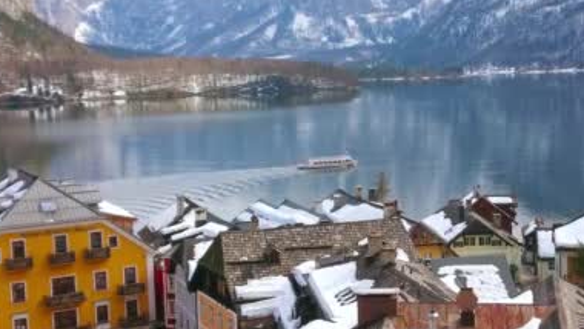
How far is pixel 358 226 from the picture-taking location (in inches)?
1596

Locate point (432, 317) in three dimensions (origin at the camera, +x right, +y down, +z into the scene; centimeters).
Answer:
(318, 347, 2181)

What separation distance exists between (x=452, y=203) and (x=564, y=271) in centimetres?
1461

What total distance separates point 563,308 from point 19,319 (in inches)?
1290

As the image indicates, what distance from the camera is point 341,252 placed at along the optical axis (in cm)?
3800

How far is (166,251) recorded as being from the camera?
53688mm

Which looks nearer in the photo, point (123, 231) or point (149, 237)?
point (123, 231)

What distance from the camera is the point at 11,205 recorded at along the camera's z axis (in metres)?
48.6

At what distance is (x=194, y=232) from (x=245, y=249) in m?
16.6

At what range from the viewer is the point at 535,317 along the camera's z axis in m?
23.0

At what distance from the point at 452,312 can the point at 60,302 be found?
2928 centimetres

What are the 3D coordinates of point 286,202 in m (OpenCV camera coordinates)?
(-0.41, 2.91, 74.92)

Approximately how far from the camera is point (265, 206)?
2798 inches

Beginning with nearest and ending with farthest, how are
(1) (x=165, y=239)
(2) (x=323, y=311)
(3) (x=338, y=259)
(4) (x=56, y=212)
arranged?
1. (2) (x=323, y=311)
2. (3) (x=338, y=259)
3. (4) (x=56, y=212)
4. (1) (x=165, y=239)

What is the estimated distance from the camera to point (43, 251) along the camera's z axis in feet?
159

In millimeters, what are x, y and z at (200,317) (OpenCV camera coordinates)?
(-3943, 6612, 42140)

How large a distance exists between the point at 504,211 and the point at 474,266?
35.8 meters

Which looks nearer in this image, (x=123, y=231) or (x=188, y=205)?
(x=123, y=231)

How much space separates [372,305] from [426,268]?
14.3 meters

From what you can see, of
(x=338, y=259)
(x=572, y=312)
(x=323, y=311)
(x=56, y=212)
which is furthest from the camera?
(x=56, y=212)

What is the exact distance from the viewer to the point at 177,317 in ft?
160

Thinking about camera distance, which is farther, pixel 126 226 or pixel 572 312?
pixel 126 226

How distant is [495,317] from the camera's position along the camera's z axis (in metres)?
23.3
